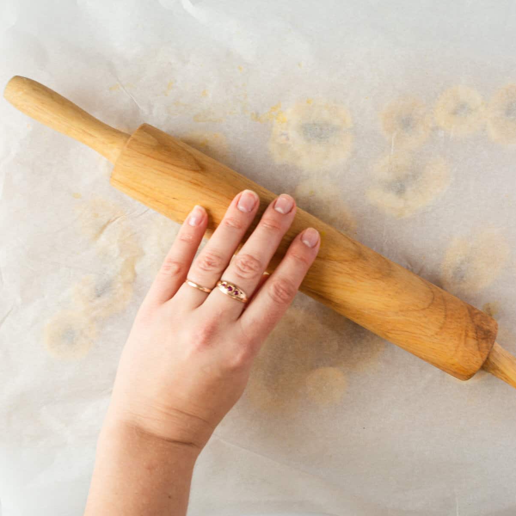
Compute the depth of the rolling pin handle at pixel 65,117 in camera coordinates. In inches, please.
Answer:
About 17 in.
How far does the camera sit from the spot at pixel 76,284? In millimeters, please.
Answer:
It's about 469 mm away.
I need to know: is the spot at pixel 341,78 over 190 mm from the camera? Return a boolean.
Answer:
True
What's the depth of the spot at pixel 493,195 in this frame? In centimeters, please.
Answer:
Depth: 47 cm.
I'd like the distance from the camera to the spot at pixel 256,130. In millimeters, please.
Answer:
It's roughly 475 mm from the lens.
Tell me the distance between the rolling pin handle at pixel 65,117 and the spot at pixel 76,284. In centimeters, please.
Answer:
Best guess: 12 cm.
